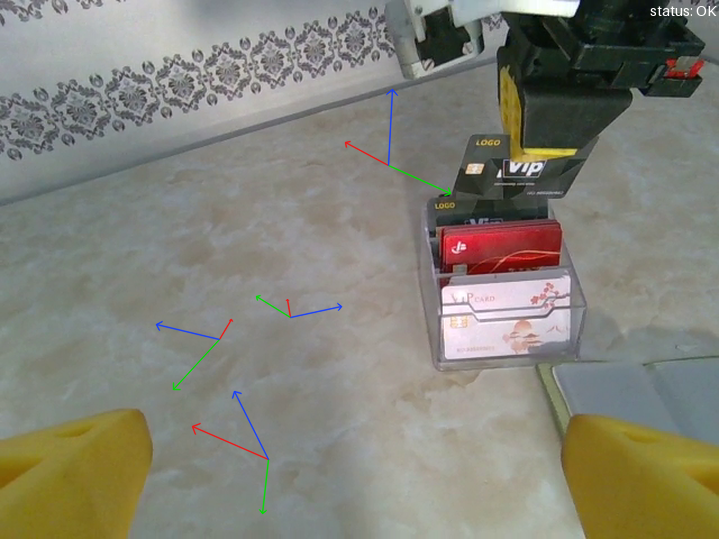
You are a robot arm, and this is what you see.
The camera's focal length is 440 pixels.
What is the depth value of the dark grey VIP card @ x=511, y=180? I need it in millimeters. 311 mm
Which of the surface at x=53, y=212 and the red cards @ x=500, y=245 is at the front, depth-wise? the red cards @ x=500, y=245
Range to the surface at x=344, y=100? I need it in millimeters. 638 mm
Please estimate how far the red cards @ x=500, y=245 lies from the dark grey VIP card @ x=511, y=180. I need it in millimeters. 48 mm
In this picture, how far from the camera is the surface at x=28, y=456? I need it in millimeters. 70 mm
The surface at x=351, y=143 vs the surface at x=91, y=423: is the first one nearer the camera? no
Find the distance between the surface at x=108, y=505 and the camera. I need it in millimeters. 80 mm
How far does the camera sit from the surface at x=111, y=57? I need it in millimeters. 496 mm
